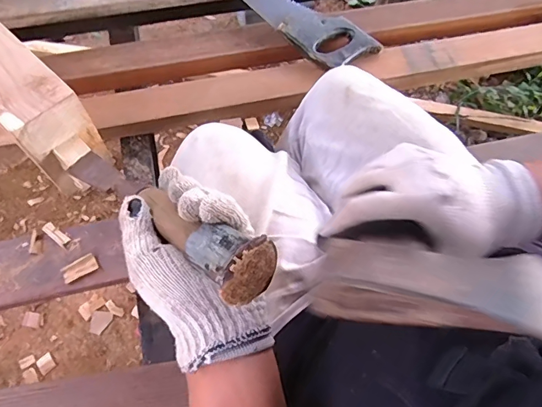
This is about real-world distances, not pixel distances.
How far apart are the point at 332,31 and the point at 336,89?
249 mm

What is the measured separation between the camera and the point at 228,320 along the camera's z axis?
0.298 meters

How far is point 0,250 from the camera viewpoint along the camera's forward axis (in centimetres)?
55.6

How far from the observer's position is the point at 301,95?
0.731 metres

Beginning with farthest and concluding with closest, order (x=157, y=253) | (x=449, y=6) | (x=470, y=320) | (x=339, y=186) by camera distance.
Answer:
1. (x=449, y=6)
2. (x=339, y=186)
3. (x=157, y=253)
4. (x=470, y=320)

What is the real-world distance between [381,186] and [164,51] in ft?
2.066

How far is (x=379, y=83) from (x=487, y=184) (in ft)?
1.079

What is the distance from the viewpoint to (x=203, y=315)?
0.295 m

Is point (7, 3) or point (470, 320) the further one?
point (7, 3)

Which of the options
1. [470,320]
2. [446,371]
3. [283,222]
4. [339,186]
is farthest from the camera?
[339,186]

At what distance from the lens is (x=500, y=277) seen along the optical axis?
0.207 m

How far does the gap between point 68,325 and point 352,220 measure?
1421mm

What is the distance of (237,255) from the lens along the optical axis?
265mm

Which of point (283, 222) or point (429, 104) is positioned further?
point (429, 104)

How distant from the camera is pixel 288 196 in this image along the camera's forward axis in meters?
0.482

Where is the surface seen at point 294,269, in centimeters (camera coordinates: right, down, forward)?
(2.2, 6.3, 40.4)

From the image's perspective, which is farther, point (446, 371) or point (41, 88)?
point (41, 88)

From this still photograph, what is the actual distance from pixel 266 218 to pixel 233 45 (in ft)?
1.476

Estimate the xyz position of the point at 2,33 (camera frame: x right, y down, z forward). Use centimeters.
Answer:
(-32.3, -20.4, 50.9)

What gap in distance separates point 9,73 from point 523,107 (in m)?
2.038

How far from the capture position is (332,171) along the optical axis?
0.527 meters

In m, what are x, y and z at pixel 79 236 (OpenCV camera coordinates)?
(-0.257, 0.045, 0.566)

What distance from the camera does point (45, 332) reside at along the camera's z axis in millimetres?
1413
